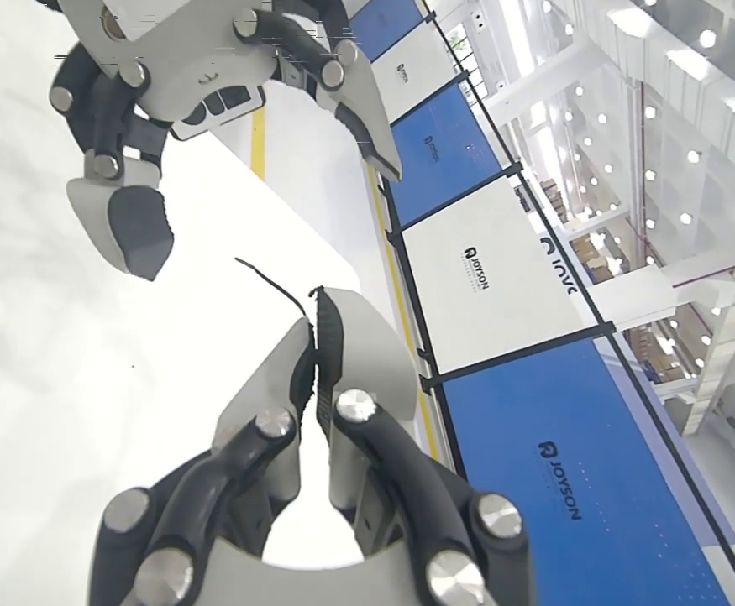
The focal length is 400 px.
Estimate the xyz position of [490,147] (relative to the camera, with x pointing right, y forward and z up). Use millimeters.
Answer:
(985, 3307, 1249)

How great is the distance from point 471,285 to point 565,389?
36.58 inches

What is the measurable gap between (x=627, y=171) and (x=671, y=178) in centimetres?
55.5

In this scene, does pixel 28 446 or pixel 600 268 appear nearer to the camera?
pixel 28 446

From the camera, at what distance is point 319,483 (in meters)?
0.382

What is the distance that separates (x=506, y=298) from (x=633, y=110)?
4276mm

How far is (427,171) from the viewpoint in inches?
140.86

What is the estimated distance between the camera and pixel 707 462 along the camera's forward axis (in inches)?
248.47

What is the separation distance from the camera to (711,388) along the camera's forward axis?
19.224 ft

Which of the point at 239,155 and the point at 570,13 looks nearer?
the point at 239,155

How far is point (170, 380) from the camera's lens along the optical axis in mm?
278

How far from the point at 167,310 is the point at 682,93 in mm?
5869

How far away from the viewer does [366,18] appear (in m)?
5.100

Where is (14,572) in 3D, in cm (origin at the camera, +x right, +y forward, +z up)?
(-17.5, 15.6, -13.4)

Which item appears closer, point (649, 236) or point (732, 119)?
point (732, 119)

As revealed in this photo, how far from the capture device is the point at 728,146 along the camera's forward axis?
4.311 meters

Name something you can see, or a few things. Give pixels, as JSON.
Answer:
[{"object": "thin black zip tie", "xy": [278, 287]}]

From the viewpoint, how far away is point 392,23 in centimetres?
479.3
